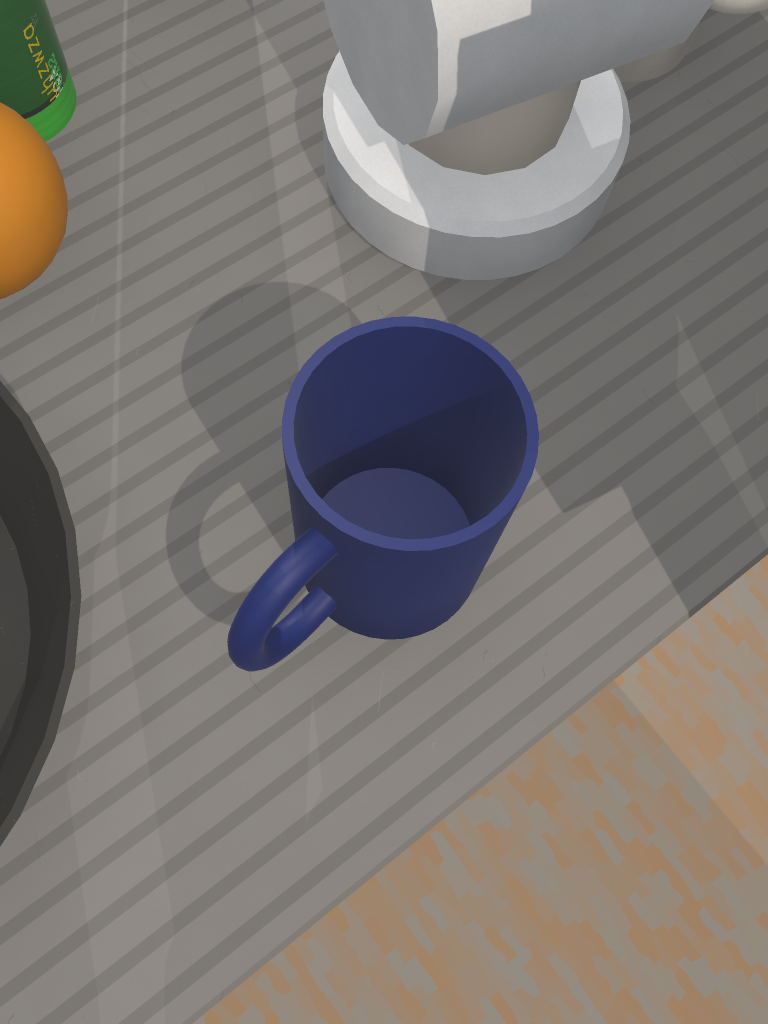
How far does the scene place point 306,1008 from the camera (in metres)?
0.897

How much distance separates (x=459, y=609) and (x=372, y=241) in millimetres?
151

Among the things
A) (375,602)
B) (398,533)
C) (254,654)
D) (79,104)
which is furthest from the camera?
(79,104)

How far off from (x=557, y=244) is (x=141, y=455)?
177 mm

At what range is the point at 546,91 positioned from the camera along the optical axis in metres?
0.299

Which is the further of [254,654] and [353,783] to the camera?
[353,783]

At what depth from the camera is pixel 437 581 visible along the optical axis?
9.94 inches

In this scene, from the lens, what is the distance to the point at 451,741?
30.6cm

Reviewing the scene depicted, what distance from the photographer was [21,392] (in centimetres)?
34.1

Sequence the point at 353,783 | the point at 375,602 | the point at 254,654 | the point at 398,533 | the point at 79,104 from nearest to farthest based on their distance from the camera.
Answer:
1. the point at 254,654
2. the point at 375,602
3. the point at 353,783
4. the point at 398,533
5. the point at 79,104

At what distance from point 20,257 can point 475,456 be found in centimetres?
17.3

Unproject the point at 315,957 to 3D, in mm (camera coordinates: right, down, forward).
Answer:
(-68, 441, 913)

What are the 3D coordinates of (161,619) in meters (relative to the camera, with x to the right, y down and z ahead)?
(-0.076, 0.037, 0.315)

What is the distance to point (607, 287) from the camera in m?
0.370

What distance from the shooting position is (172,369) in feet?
1.141

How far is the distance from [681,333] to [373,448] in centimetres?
13.9

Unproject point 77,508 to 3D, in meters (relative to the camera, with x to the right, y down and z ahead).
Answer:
(-0.109, -0.001, 0.327)

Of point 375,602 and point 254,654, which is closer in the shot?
point 254,654

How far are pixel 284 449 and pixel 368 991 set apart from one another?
83.3 centimetres

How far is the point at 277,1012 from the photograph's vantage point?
89.5 cm

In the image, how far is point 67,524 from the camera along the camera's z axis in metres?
0.278

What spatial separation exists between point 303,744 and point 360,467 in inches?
3.83

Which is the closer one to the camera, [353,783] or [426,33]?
[426,33]
